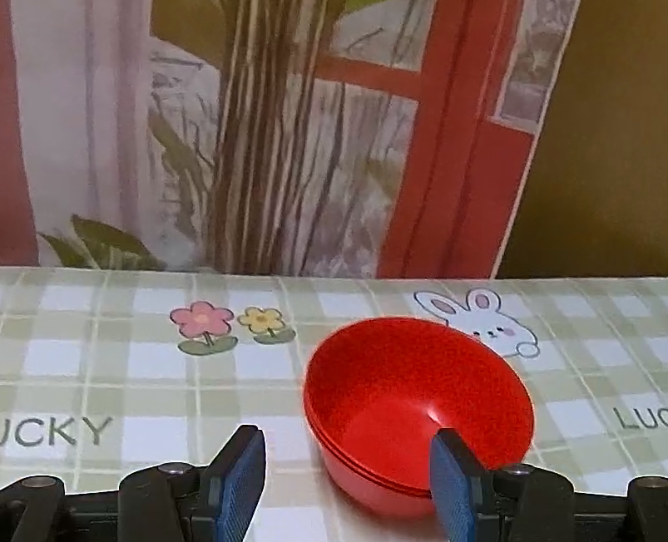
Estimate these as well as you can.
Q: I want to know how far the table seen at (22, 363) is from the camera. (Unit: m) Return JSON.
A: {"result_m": 0.336}
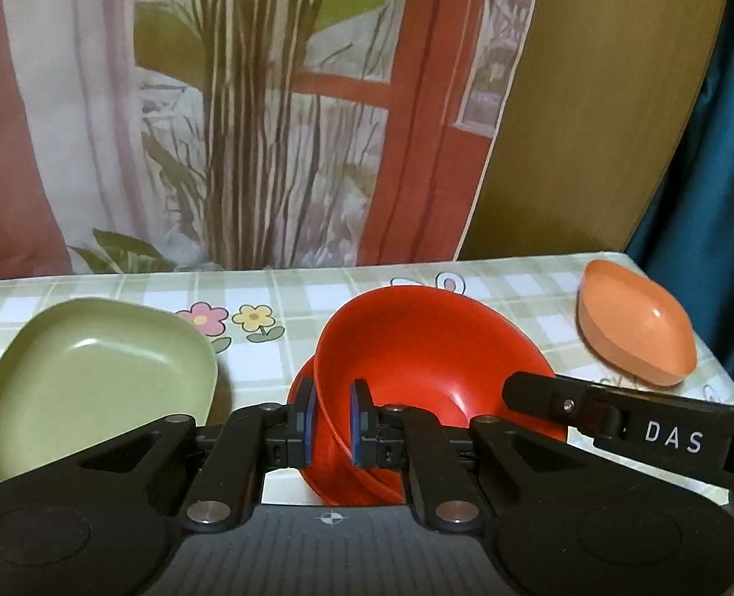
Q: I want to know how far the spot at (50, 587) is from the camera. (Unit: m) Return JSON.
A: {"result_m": 0.032}
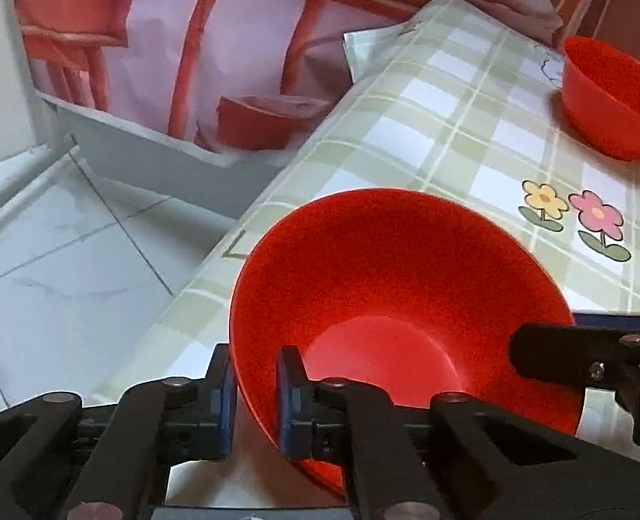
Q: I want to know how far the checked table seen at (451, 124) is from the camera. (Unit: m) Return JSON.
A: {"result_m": 0.321}
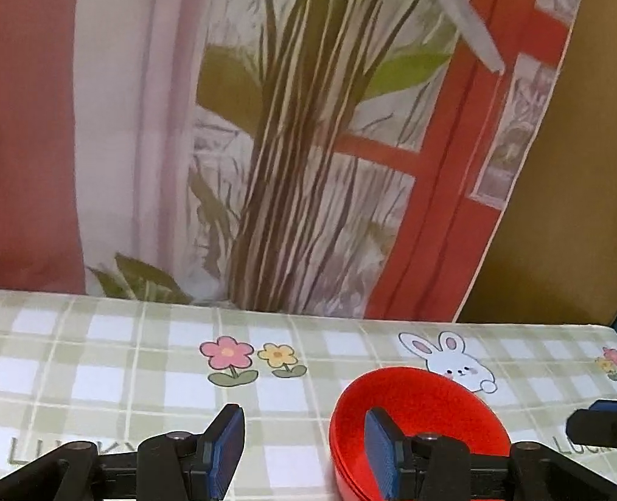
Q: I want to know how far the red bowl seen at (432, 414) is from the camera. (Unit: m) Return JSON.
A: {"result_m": 0.278}
